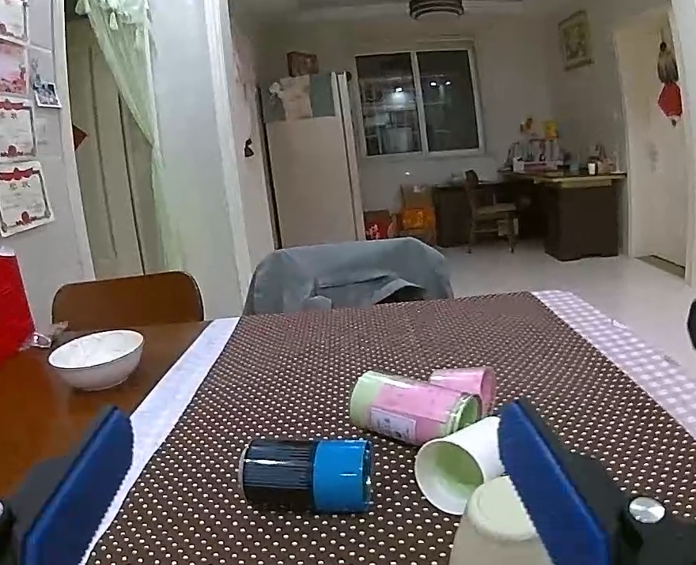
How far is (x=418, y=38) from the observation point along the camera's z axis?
190.84 inches

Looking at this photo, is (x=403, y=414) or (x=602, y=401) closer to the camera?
(x=403, y=414)

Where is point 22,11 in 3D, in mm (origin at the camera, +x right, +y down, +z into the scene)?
(-1058, -904, 1155)

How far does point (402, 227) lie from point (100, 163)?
3.359 metres

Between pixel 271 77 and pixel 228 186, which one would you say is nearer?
pixel 228 186

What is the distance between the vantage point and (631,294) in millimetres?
2891

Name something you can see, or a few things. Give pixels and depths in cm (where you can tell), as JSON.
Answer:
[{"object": "pink cup", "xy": [467, 383], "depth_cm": 51.2}, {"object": "grey jacket", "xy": [349, 276], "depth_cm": 122.4}, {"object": "white bowl", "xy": [96, 359]}, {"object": "white cup", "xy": [459, 462]}]

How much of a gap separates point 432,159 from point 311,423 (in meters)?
4.932

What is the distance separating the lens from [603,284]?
3.175 m

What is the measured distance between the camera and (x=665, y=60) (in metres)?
3.010

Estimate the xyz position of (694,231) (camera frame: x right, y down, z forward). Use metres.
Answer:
(2.491, -0.350, 2.835)

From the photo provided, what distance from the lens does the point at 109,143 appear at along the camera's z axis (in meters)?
2.300

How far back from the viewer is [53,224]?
1.407 metres

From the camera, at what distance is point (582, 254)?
3.851 metres

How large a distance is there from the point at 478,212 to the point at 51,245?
156.24 inches

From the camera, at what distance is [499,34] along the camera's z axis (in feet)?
15.616

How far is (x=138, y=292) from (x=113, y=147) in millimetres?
1536

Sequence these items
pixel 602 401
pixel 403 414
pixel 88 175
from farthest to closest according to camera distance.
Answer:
pixel 88 175
pixel 602 401
pixel 403 414
